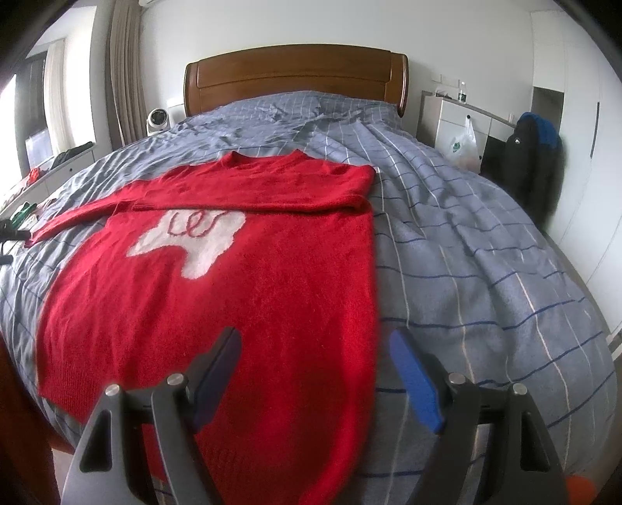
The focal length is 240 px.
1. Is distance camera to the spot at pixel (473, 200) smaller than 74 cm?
Yes.
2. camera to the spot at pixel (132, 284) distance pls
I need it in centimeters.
Roughly 15.5 cm.
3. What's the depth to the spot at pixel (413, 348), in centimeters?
Roughly 8.9 cm.
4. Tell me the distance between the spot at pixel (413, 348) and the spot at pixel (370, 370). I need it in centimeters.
Roughly 4.0 cm.
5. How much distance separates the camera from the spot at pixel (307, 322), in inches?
Roughly 5.7 in.
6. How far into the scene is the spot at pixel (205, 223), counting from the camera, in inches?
Roughly 8.9 in.
